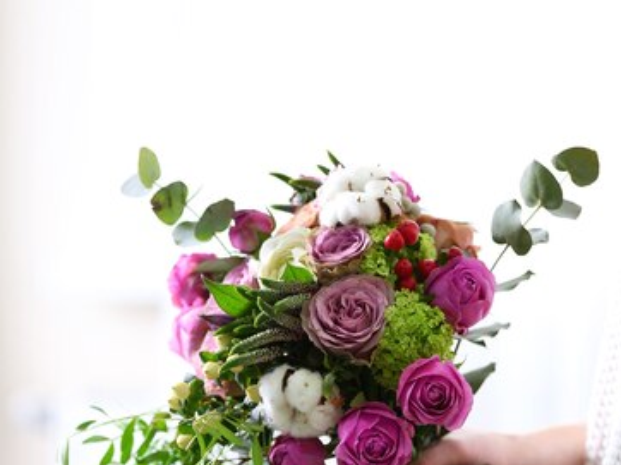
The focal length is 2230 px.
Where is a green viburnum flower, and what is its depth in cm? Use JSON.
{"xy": [410, 337], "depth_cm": 135.8}
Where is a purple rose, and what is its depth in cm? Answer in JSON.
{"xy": [373, 445], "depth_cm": 135.3}
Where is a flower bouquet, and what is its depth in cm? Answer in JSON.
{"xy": [326, 390], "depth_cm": 135.6}
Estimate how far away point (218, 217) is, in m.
1.463
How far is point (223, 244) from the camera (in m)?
1.519
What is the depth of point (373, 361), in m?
1.373
